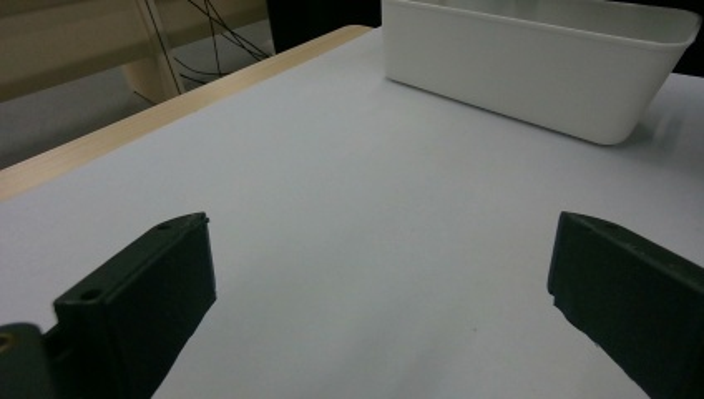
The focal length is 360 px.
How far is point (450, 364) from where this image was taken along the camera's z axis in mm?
189

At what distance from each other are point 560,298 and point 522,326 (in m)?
0.126

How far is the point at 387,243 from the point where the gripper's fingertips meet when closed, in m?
0.143

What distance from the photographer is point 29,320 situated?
20.8 cm

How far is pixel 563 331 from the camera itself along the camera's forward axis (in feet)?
0.660

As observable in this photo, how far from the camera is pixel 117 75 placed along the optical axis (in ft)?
6.908

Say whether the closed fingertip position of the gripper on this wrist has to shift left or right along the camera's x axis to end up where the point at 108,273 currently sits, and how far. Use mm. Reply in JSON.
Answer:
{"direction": "left", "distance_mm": 54}

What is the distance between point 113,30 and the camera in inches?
53.91

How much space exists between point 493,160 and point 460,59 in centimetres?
11.3

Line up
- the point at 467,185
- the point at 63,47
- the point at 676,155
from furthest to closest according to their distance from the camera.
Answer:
1. the point at 63,47
2. the point at 676,155
3. the point at 467,185

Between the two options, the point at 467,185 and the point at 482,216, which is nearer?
the point at 482,216

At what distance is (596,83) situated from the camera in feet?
0.973

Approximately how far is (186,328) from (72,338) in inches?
0.97

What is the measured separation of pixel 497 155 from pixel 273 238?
21.4 cm

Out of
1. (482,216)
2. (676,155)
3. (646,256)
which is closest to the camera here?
(646,256)

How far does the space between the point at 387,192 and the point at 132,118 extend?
1.097ft

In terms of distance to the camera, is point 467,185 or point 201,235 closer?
point 201,235

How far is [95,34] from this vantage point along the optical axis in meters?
1.332

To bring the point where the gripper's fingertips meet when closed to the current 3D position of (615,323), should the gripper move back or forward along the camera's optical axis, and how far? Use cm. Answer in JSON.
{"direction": "back", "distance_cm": 3.5}

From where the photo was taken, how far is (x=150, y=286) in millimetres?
67

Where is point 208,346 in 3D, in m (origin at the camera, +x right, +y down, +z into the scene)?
(-0.078, 0.081, 0.197)

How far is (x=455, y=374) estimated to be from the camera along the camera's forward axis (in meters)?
0.185

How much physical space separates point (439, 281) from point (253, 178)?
0.176 metres

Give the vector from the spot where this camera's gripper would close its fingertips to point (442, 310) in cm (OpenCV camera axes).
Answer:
(4.4, 5.9, 10.1)

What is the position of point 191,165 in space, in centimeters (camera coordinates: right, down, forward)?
(-14.4, -3.0, 32.6)

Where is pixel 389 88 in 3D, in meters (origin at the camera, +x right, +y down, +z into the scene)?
(0.047, -0.133, 0.436)
